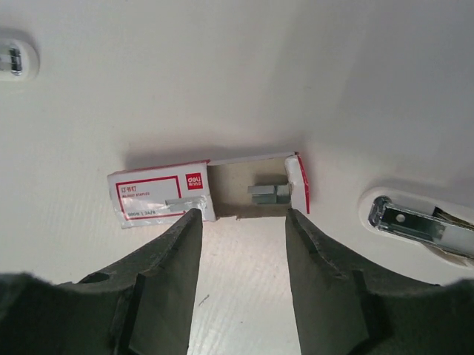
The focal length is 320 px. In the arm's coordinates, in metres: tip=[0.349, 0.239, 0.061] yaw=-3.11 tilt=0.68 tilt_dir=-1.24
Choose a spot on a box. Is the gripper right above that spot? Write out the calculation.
Box: at (245, 188)
Where the gripper would land: (260, 187)
Offset right in the picture ≈ -0.011 m
Offset up in the picture ≈ -0.003 m
Picture right, in the arm's axes = (cos(yaw), sin(yaw)) = (cos(-3.11), sin(-3.11)) = (-1.000, -0.032)
Picture up, in the arm's axes = (-sin(yaw), cos(yaw)) = (0.032, -1.000)
Move = offset right × picture right + offset up × picture up = -0.011 × (-1.000, -0.032) + (-0.003) × (0.032, -1.000) = (0.011, 0.003) m
Goal = tip + move = (0.349, 0.239) + (0.011, 0.003) = (0.360, 0.242) m
Distance to move = √(0.011² + 0.003²) = 0.011 m
Lined up (within 0.02 m)? 0.011 < 0.02, so yes
